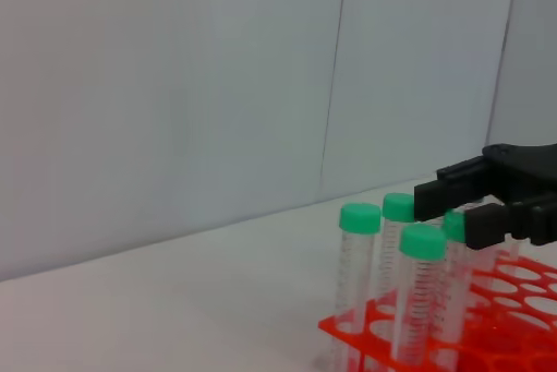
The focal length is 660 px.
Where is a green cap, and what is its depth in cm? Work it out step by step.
Position in the image: (361, 219)
Endpoints: (340, 218), (380, 218)
Size in the image = 380 - 340 = 40 px
Physical size ≈ 2.0 cm
Distance from the camera = focal length * physical size / size in the image = 660 * 2.0 / 40 = 33.0 cm
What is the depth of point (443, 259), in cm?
31.1
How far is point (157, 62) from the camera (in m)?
0.529
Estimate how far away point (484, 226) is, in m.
0.325
